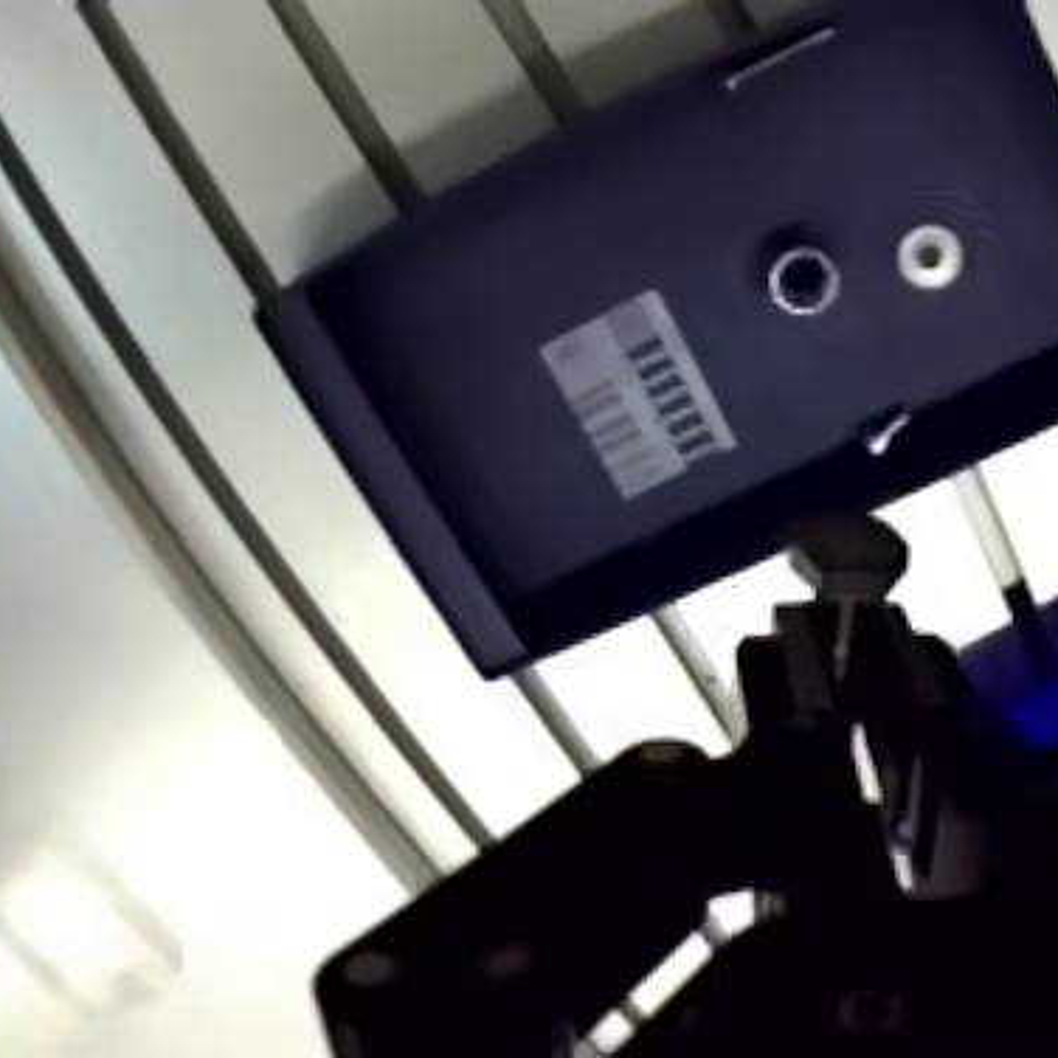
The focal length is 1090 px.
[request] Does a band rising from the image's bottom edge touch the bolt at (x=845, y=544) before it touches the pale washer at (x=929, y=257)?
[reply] Yes.
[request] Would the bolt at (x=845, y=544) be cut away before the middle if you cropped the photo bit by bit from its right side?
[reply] Yes.
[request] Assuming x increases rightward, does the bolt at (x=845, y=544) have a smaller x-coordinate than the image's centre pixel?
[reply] No.
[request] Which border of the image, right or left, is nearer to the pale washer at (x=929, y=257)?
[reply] Right.
